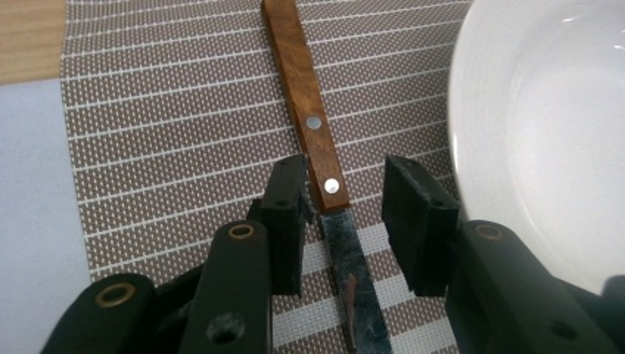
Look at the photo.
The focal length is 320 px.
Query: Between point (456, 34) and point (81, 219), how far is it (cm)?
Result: 19.4 centimeters
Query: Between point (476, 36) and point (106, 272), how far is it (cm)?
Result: 16.8 centimeters
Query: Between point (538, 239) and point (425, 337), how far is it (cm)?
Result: 6.4 centimeters
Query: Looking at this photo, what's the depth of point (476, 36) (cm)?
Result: 12.6 centimeters
